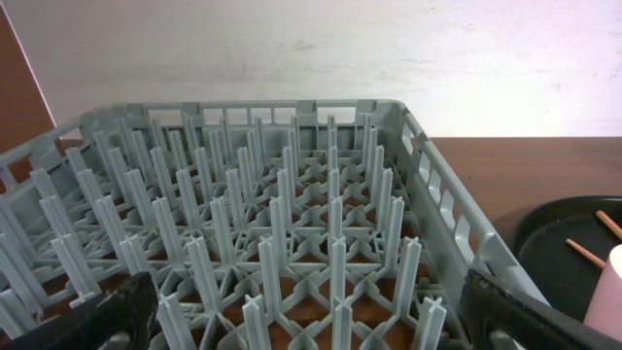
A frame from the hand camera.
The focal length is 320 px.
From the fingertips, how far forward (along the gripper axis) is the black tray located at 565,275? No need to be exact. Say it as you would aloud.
sixteen centimetres

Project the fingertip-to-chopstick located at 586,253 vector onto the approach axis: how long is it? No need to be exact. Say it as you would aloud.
nineteen centimetres

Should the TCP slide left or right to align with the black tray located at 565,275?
right

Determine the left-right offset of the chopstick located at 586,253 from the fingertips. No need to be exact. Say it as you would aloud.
twenty-nine centimetres right

